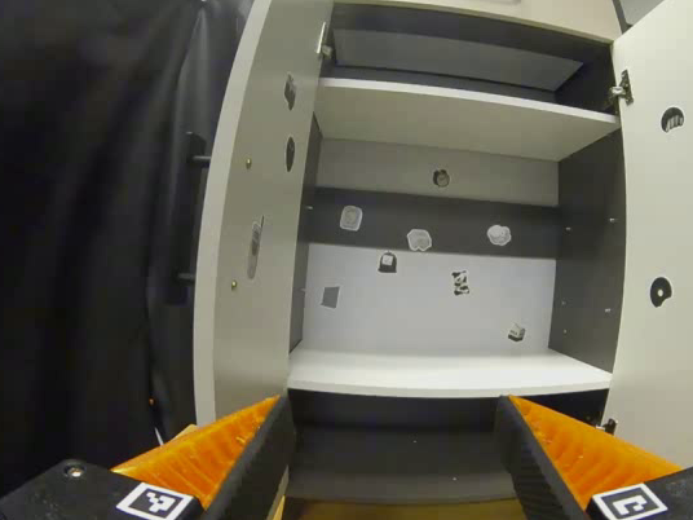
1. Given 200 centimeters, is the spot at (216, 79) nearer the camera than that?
yes
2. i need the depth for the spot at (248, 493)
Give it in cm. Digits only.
10
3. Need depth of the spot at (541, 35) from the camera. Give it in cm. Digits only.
47
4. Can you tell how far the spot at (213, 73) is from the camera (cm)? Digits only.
88
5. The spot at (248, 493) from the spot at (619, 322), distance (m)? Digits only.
0.56
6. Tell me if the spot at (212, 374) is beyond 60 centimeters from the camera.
no
